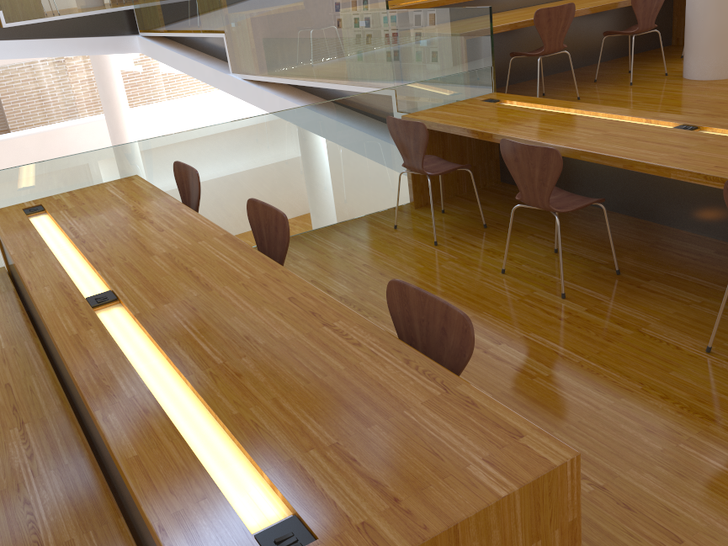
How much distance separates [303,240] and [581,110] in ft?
5.82

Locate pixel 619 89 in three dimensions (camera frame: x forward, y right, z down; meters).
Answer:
(5.67, 1.94, -1.39)

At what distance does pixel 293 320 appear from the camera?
216 cm

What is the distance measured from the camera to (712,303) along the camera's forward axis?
320 centimetres

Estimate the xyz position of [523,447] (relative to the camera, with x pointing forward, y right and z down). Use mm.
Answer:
(1501, 319, 349)

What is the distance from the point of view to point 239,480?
1.55m

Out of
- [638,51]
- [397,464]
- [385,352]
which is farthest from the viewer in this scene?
[638,51]

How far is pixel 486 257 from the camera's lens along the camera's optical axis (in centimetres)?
395

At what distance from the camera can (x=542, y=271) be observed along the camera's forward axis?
146 inches

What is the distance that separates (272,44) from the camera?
7.13 m

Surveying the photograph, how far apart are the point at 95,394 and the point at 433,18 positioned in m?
4.09

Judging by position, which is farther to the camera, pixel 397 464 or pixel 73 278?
pixel 73 278

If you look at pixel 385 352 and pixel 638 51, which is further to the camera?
pixel 638 51

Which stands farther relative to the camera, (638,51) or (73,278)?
(638,51)

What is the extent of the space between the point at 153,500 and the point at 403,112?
3602 millimetres

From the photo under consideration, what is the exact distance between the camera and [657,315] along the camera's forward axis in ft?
10.4

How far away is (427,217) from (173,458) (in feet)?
10.6

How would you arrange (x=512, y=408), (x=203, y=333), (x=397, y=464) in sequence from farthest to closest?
(x=512, y=408) > (x=203, y=333) > (x=397, y=464)

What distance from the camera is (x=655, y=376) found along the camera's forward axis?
2747 mm

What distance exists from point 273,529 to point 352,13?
5.25 metres

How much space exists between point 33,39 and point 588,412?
29.9ft

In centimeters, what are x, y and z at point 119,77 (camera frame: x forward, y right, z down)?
(1238, -407, -325)

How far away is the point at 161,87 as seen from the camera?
14791 mm
